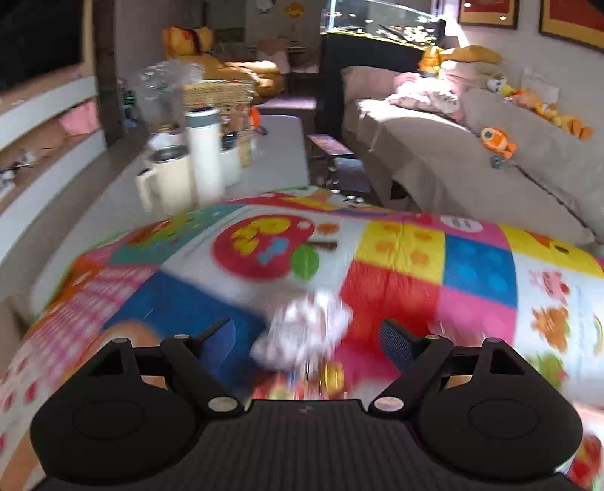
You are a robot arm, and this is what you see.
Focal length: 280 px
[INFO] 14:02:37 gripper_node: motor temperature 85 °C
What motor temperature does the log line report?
The log line reports a motor temperature of 85 °C.

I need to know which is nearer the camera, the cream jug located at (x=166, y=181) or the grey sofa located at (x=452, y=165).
The cream jug

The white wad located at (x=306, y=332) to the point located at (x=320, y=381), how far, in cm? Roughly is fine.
4 centimeters

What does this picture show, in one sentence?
It shows a living room seen from a gripper's camera, with a brightly patterned surface in the foreground and a sofa and table behind it.

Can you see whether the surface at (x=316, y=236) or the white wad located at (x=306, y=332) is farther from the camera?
The surface at (x=316, y=236)

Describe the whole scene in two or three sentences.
A black gripper reaches over a colourful patchwork-patterned surface with a crumpled whitish item in front of it. Behind it are a grey table holding a jug and other containers, and a sofa with plush toys on it. A fish tank and framed pictures are visible further back in the room.

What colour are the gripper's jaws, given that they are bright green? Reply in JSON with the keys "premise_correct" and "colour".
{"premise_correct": false, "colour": "black"}

